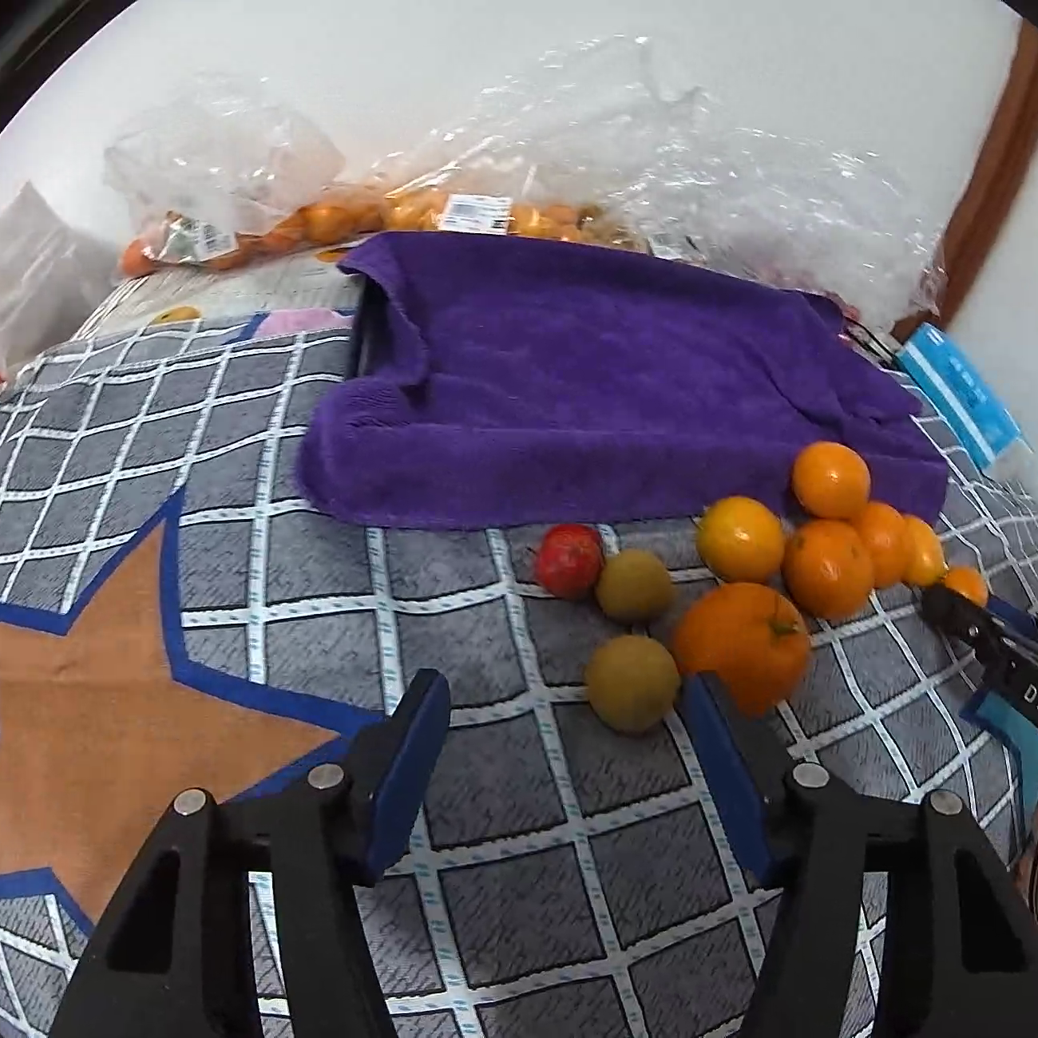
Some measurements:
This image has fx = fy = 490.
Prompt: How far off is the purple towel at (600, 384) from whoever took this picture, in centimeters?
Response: I'd say 23.5 cm.

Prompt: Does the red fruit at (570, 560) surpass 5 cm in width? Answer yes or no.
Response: No

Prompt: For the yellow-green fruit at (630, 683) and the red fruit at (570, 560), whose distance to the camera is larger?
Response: The red fruit is the farther one.

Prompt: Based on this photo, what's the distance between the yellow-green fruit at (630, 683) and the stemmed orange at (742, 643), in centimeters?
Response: About 3.4 cm, straight-line.

